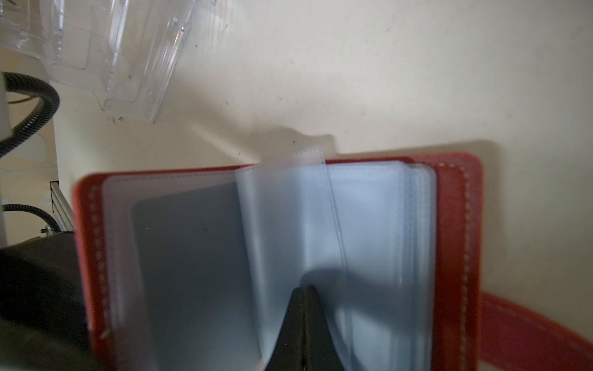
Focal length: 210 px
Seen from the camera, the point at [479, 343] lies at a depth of 65 mm.
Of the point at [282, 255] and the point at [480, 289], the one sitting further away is the point at [282, 255].
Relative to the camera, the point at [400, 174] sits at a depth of 66 mm.
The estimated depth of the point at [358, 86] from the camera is 74 mm.
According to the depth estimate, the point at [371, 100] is 72 mm from the camera.
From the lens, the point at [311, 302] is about 83 mm away.
